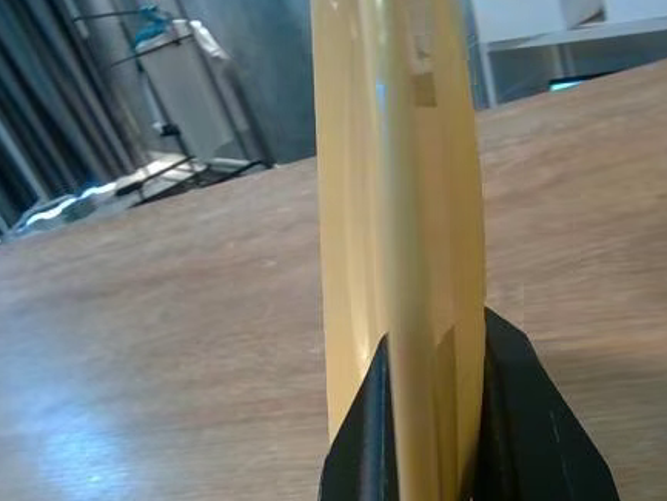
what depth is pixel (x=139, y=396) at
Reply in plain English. Pixel (x=139, y=396) sits 31.3 cm from the camera.
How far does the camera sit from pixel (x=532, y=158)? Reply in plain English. Pixel (x=532, y=158) has a depth from the camera of 41.1 cm.
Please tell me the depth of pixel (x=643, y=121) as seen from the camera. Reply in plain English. Pixel (x=643, y=121) sits 40.7 cm from the camera.
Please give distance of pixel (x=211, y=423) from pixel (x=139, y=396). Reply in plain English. The real-world distance between pixel (x=211, y=423) and pixel (x=139, y=396) is approximately 6.1 cm.
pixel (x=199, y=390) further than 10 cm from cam yes
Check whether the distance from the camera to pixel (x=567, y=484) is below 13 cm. yes
